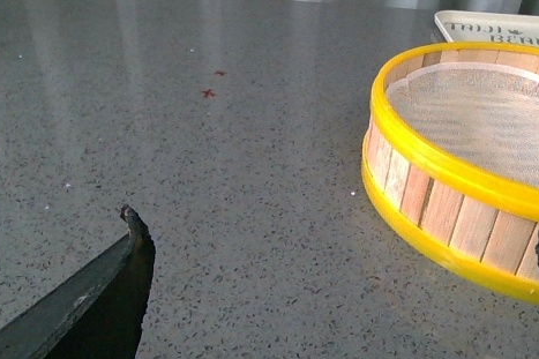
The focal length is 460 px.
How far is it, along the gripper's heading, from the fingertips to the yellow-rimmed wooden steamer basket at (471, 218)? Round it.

About 11 centimeters along the axis.

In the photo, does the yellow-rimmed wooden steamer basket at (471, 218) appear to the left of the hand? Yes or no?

No.

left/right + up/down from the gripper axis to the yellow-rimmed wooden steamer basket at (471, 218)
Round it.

Shift 8 centimeters to the right and 8 centimeters down.

